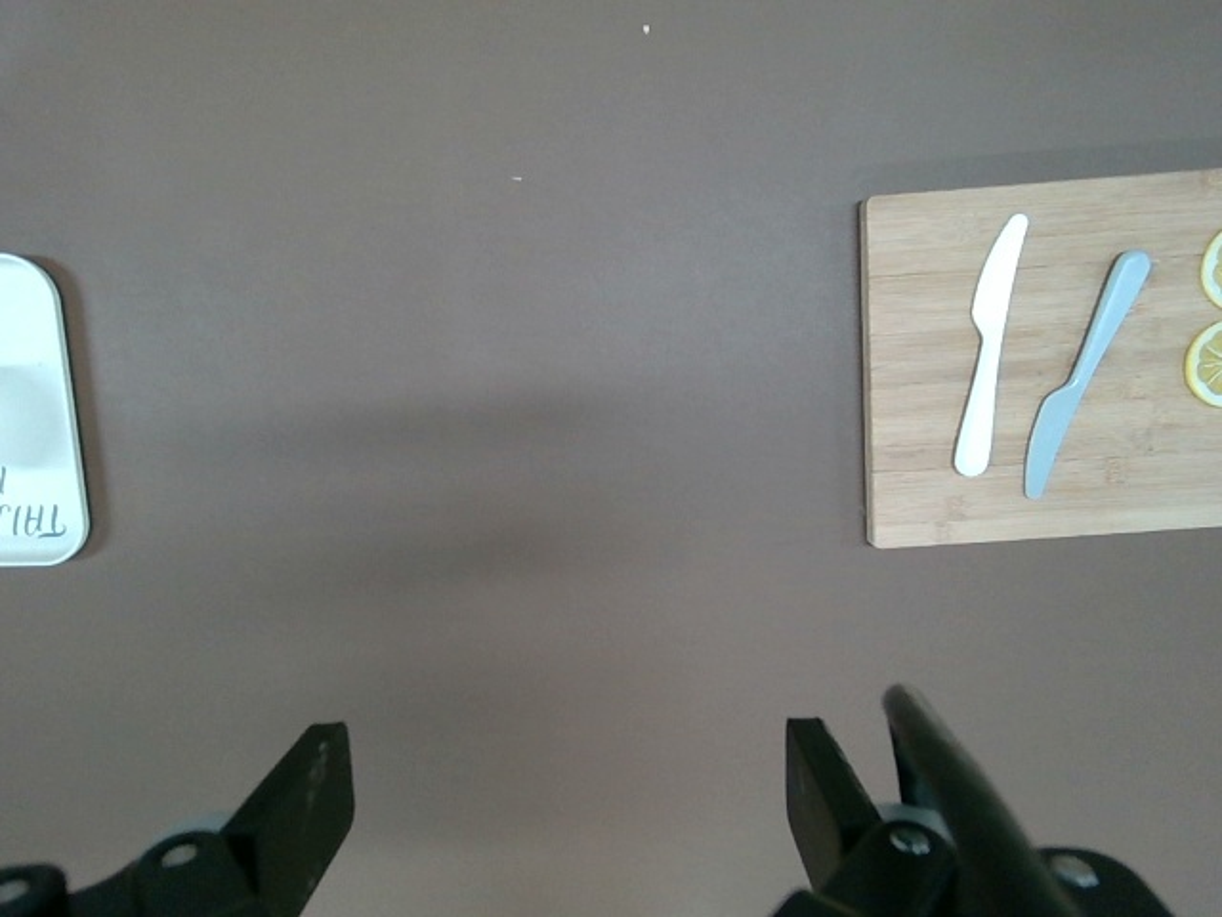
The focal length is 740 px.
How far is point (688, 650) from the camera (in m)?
0.544
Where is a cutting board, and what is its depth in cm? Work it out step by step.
Pixel: (1041, 363)
Edges: (1034, 184), (1054, 537)
Apparent size = sqrt((1054 - 1034)**2 + (537 - 184)**2) = 354 px
Real size ~ 24.1 cm
Depth = focal length * real size / apparent size = 740 * 24.1 / 354 = 50.4 cm
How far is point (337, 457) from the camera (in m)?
0.526
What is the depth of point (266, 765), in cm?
56.5
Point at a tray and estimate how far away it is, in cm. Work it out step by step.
Pixel: (35, 421)
Edges: (45, 270), (45, 566)
Apparent size = 566 - 270 = 296 px
Real size ~ 21.4 cm
Depth = focal length * real size / apparent size = 740 * 21.4 / 296 = 53.5 cm
